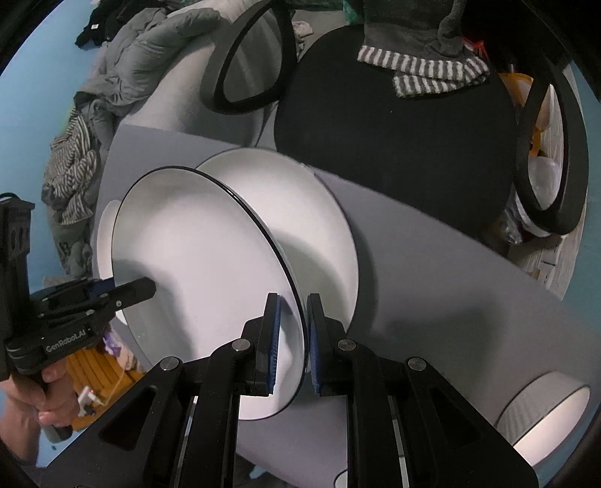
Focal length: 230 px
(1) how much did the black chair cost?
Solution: i can't tell the chair's price from a photo.
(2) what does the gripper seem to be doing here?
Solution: handling a white plate
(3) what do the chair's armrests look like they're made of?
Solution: black plastic
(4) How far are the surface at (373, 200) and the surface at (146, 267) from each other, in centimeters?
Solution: 15.9 centimetres
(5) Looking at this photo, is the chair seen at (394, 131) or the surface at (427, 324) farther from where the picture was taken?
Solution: the chair seen at (394, 131)
